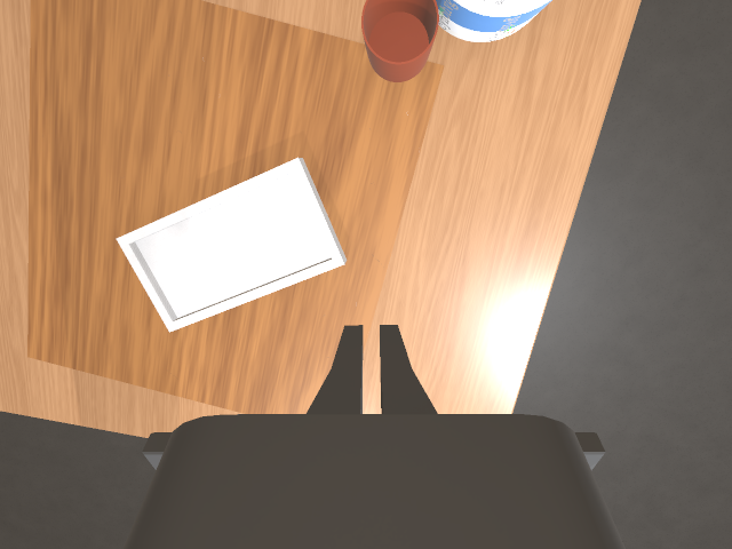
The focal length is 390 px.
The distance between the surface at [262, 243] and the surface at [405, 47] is 7.1 in.
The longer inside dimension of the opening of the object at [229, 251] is 5.9 in.
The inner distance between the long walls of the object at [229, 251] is 2.9 in.
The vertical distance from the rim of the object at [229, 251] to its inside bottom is 0.3 in.
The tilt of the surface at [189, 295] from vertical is 90 deg.
